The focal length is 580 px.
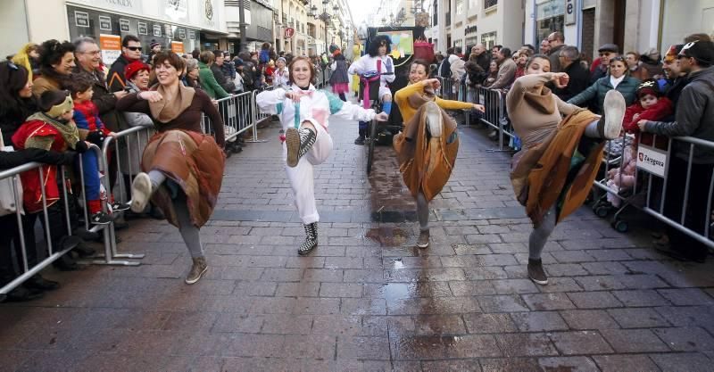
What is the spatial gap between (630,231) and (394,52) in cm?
878

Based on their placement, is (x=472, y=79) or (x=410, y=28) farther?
(x=410, y=28)

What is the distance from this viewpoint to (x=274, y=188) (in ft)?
25.6

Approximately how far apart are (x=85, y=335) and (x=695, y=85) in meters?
4.79

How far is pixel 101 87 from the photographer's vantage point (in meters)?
5.89

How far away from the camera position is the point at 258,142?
12.3 metres

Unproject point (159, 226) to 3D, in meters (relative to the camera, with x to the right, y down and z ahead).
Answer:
(-2.05, 0.42, 6.06)

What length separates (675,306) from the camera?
13.1ft

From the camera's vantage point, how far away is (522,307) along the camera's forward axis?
4.01 meters

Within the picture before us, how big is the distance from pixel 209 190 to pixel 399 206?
2904 millimetres

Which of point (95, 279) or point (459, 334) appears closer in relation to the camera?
point (459, 334)

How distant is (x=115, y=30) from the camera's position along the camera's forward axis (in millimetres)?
15148

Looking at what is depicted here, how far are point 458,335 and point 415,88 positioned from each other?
2320 millimetres

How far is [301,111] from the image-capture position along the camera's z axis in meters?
4.98

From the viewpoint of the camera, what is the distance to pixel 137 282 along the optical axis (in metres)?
4.57

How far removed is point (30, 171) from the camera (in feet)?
13.7

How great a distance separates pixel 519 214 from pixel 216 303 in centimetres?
352

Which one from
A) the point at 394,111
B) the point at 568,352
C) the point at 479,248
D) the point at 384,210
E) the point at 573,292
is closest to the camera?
the point at 568,352

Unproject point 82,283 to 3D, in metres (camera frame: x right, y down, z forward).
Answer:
(-2.15, 0.76, 4.57)

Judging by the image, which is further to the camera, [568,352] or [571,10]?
[571,10]

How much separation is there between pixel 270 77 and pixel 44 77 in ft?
44.8

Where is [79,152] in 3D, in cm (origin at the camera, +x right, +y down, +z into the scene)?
(-219, -26, 462)

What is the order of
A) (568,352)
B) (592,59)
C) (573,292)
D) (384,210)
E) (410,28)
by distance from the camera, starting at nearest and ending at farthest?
(568,352) → (573,292) → (384,210) → (592,59) → (410,28)
